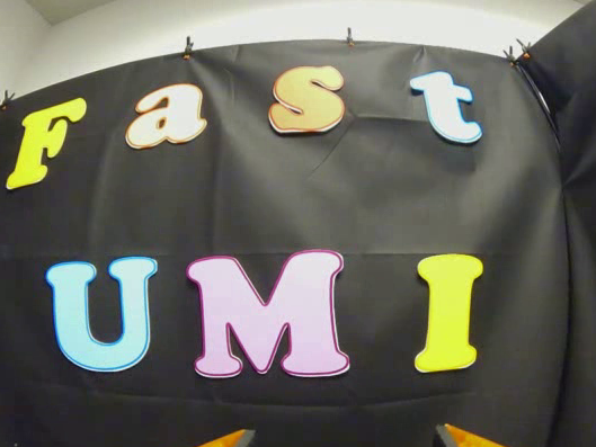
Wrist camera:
- Need depth of the black cloth wall located at (317, 203) from the camera.
- 837 millimeters from the camera.
- Out of the spot at (223, 82) and the spot at (459, 414), which one is the farther away?
- The spot at (223, 82) is further.
- Tell me the distance from the camera to the spot at (183, 87).
- 940 millimeters from the camera.
